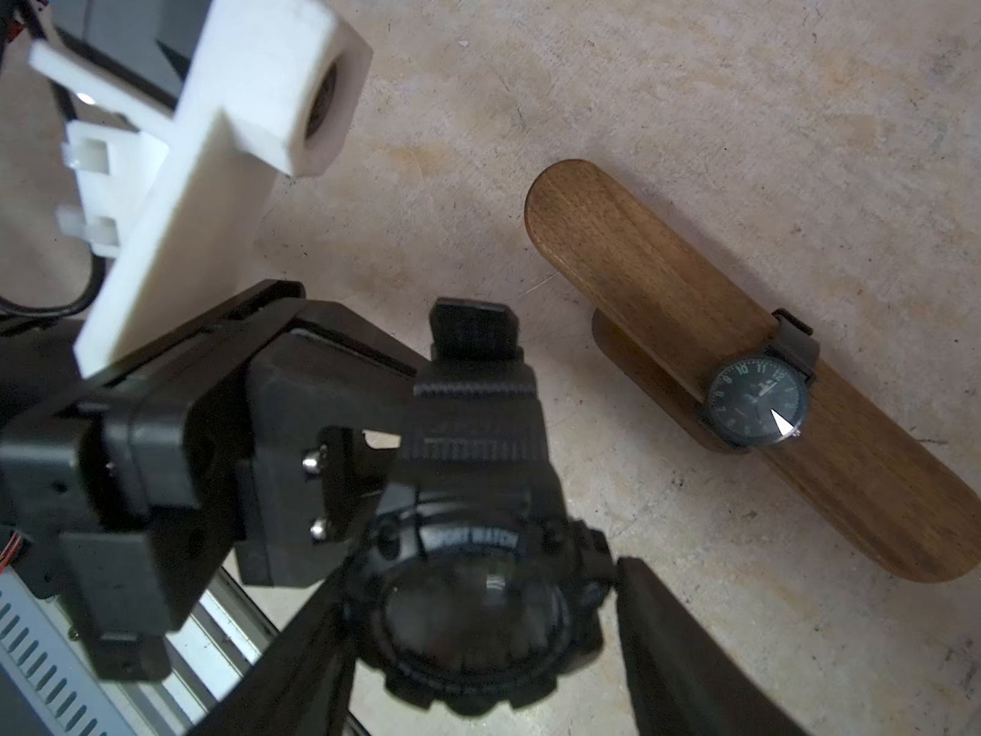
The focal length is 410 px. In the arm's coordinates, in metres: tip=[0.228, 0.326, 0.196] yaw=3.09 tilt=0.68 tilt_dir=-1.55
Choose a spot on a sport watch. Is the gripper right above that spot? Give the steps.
Sport watch: pixel (464, 611)
Going straight down, the gripper lands at: (486, 597)
Error right in the image ≈ -0.003 m
Error up in the image ≈ 0.004 m
Image right, in the arm's axes = (cos(yaw), sin(yaw)) = (cos(3.09), sin(3.09)) = (-0.999, 0.052)
Image up, in the arm's axes = (-sin(yaw), cos(yaw)) = (-0.052, -0.999)
Move = error right · image right + error up · image up = -0.003 · (-0.999, 0.052) + 0.004 · (-0.052, -0.999) = (0.003, -0.004) m
New position = tip + move = (0.228, 0.326) + (0.003, -0.004) = (0.231, 0.322) m
Distance to move = √(0.003² + (-0.004)²) = 0.005 m
Lined up (within 0.02 m)? 0.005 < 0.02, so yes
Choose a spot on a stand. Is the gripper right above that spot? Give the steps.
Stand: pixel (656, 274)
Going straight down, the gripper lands at: (486, 597)
Error right in the image ≈ 0.077 m
Error up in the image ≈ 0.113 m
Image right, in the arm's axes = (cos(yaw), sin(yaw)) = (cos(3.09), sin(3.09)) = (-0.999, 0.052)
Image up, in the arm's axes = (-sin(yaw), cos(yaw)) = (-0.052, -0.999)
Move = error right · image right + error up · image up = 0.077 · (-0.999, 0.052) + 0.113 · (-0.052, -0.999) = (-0.083, -0.109) m
New position = tip + move = (0.228, 0.326) + (-0.083, -0.109) = (0.145, 0.217) m
Distance to move = √((-0.083)² + (-0.109)²) = 0.137 m
Lined up (within 0.02 m)? 0.137 ≥ 0.02, so no
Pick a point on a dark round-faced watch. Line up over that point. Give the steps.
Dark round-faced watch: pixel (753, 397)
Going straight down, the gripper lands at: (486, 597)
Error right in the image ≈ 0.116 m
Error up in the image ≈ 0.056 m
Image right, in the arm's axes = (cos(yaw), sin(yaw)) = (cos(3.09), sin(3.09)) = (-0.999, 0.052)
Image up, in the arm's axes = (-sin(yaw), cos(yaw)) = (-0.052, -0.999)
Move = error right · image right + error up · image up = 0.116 · (-0.999, 0.052) + 0.056 · (-0.052, -0.999) = (-0.119, -0.050) m
New position = tip + move = (0.228, 0.326) + (-0.119, -0.050) = (0.109, 0.276) m
Distance to move = √((-0.119)² + (-0.050)²) = 0.129 m
Already lined up (within 0.02 m)? 0.129 ≥ 0.02, so no
